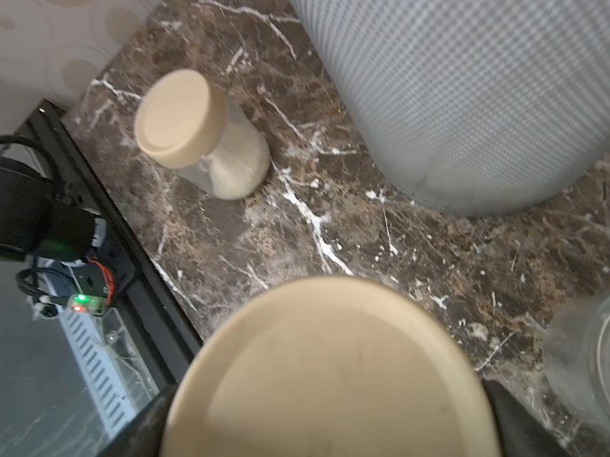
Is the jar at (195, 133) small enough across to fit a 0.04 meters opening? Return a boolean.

false

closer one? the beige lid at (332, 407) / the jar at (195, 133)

the beige lid

